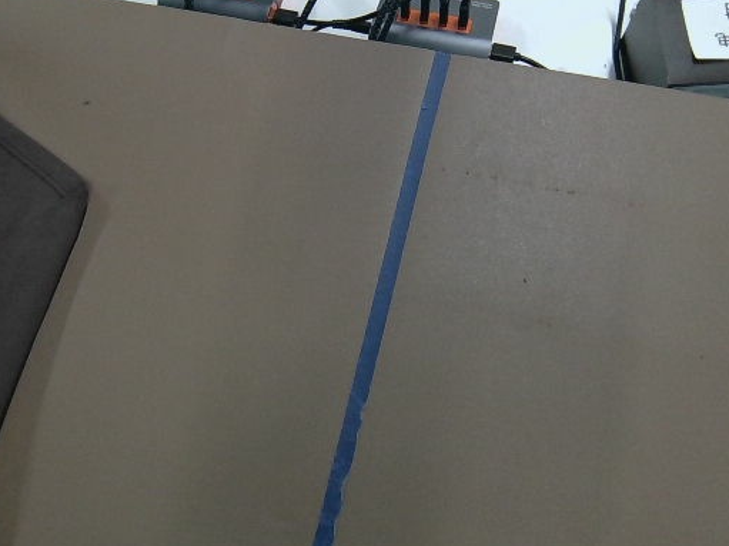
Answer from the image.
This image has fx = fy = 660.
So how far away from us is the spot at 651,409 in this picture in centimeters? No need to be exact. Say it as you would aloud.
thirty-five centimetres
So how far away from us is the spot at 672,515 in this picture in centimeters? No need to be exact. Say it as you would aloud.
thirty-four centimetres
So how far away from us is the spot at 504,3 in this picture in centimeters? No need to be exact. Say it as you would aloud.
fifty-four centimetres
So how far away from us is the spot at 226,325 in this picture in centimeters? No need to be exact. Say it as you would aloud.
thirty-eight centimetres
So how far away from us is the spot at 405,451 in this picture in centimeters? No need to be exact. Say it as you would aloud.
thirty-five centimetres
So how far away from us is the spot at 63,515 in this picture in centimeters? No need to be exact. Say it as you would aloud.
thirty-five centimetres
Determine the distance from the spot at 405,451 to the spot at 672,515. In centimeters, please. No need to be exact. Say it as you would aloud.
fourteen centimetres
